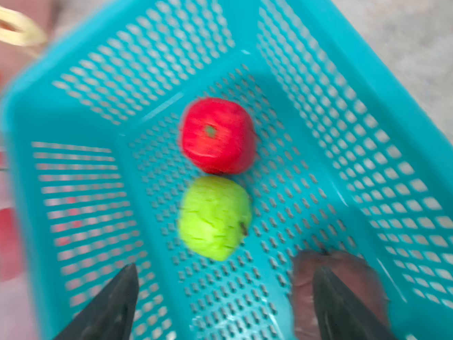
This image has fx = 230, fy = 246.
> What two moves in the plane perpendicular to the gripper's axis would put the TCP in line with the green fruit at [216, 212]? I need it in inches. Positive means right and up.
-0.6, -1.5
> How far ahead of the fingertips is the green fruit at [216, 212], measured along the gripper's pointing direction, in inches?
3.2
